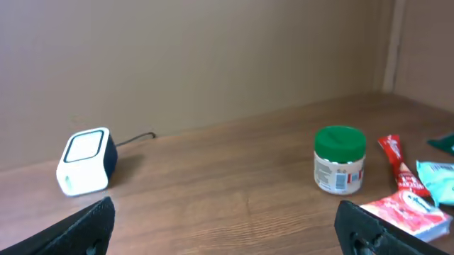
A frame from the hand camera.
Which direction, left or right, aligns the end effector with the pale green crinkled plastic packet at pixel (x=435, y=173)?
Measured against the claw, the pale green crinkled plastic packet at pixel (x=435, y=173) lies right.

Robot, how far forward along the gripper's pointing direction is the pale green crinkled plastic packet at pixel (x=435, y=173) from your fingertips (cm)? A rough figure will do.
Only counting the approach direction, the pale green crinkled plastic packet at pixel (x=435, y=173) is forward of the fingertip plane by 19 cm.

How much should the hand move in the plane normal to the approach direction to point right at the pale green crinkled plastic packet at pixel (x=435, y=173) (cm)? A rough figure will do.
In the gripper frame, pointing the fingers straight at the pale green crinkled plastic packet at pixel (x=435, y=173) calls for a shift of 29 cm to the right and 12 cm down.

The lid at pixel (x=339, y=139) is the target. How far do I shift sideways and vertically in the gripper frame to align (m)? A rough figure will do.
Aligning the claw with the lid at pixel (x=339, y=139) in the gripper's own frame takes 0.16 m to the right and 0.08 m down.

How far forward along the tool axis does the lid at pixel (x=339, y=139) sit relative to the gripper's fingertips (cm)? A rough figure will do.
Along where the gripper points, the separation between its tips and the lid at pixel (x=339, y=139) is 22 cm.

